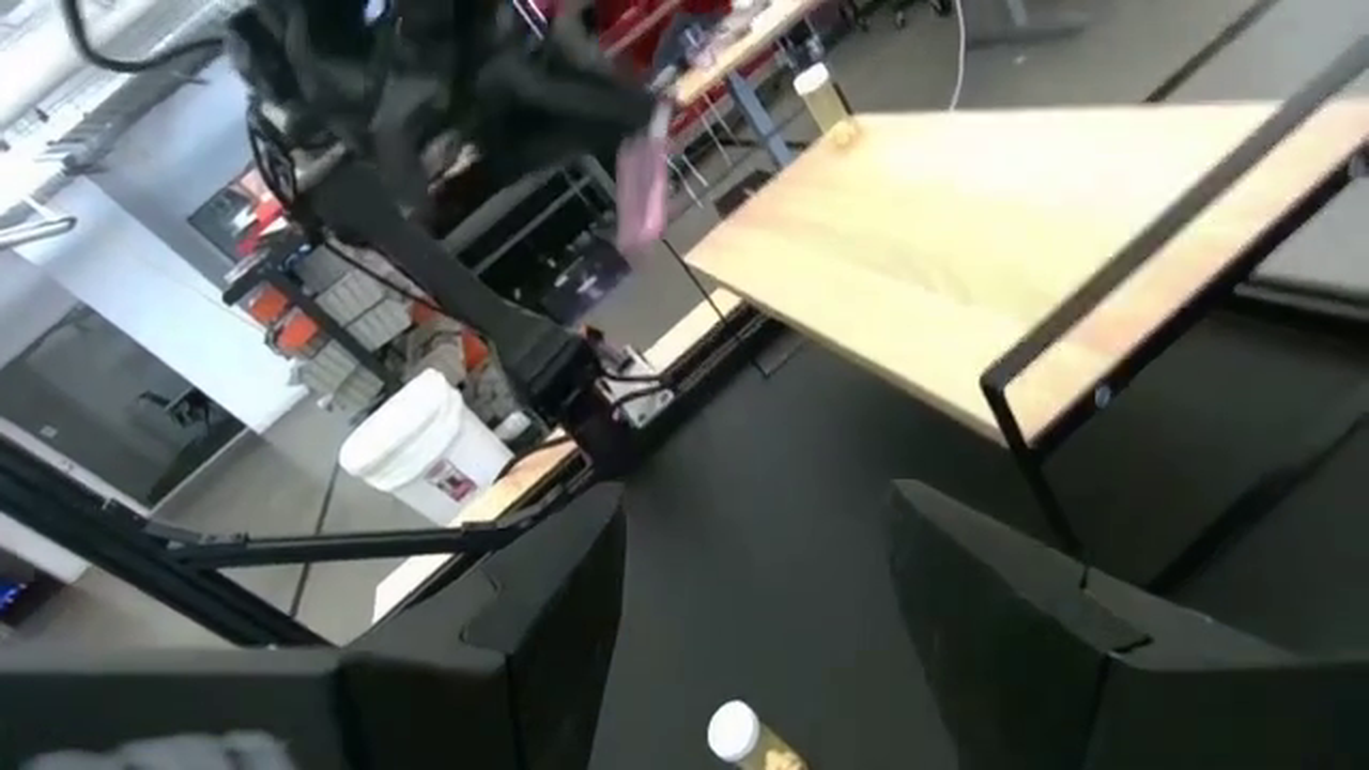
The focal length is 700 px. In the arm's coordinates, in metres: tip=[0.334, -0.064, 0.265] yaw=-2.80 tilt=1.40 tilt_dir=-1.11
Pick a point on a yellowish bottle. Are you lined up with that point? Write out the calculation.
Yellowish bottle: at (734, 734)
Spot straight below the gripper: below the picture
Offset right in the picture: about -0.137 m
Offset up in the picture: about 0.111 m
Picture right, in the arm's axes = (cos(yaw), sin(yaw)) = (cos(-2.80), sin(-2.80)) = (-0.942, -0.335)
Picture up, in the arm's axes = (-sin(yaw), cos(yaw)) = (0.335, -0.942)
Move = offset right * picture right + offset up * picture up = -0.137 * (-0.942, -0.335) + 0.111 * (0.335, -0.942) = (0.166, -0.059) m
Goal = tip + move = (0.334, -0.064) + (0.166, -0.059) = (0.500, -0.123) m
Distance to move = sqrt(0.166^2 + (-0.059)^2) = 0.176 m
Lined up (within 0.02 m)? 0.176 >= 0.02, so no
